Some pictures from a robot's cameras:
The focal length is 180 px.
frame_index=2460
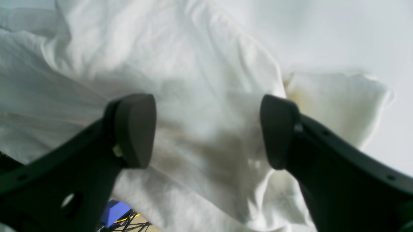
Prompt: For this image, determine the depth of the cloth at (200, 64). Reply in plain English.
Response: The cloth at (200, 64) has a depth from the camera of 16 centimetres.

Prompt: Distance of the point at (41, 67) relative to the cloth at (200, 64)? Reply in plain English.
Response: The distance from the cloth at (200, 64) to the point at (41, 67) is 12 centimetres.

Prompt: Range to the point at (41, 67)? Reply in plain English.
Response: Along the camera's viewing axis, the point at (41, 67) is 12 centimetres out.

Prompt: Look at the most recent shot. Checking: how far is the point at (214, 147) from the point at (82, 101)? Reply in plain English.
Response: As the crow flies, the point at (214, 147) to the point at (82, 101) is 11 centimetres.

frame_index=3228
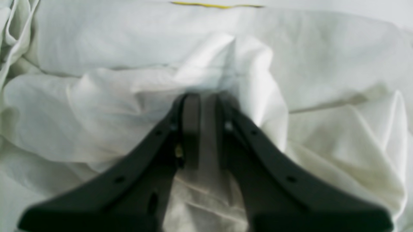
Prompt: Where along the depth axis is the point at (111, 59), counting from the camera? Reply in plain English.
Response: The depth of the point at (111, 59) is 13 centimetres.

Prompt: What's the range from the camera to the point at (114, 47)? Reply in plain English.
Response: Judging by eye, the point at (114, 47) is 13 centimetres from the camera.

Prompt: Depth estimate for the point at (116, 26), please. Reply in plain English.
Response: Looking through the camera, the point at (116, 26) is about 13 centimetres away.

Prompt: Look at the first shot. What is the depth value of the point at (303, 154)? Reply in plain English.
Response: The z-distance from the camera to the point at (303, 154) is 7 centimetres.

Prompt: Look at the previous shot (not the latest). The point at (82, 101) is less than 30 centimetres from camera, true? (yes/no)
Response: Yes.

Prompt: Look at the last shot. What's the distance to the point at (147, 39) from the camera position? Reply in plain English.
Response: The point at (147, 39) lies at roughly 13 centimetres from the camera.

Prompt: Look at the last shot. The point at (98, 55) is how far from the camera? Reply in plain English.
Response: The picture puts the point at (98, 55) at a depth of 13 centimetres.

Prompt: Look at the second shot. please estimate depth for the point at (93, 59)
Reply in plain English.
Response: The z-distance from the camera to the point at (93, 59) is 13 centimetres.

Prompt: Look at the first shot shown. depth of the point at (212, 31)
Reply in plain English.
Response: The camera's distance to the point at (212, 31) comes out to 16 centimetres.

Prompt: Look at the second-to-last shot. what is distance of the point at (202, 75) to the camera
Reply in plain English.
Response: The range from the camera to the point at (202, 75) is 16 centimetres.

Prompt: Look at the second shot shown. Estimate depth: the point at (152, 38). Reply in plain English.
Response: In camera coordinates, the point at (152, 38) has a depth of 13 centimetres.

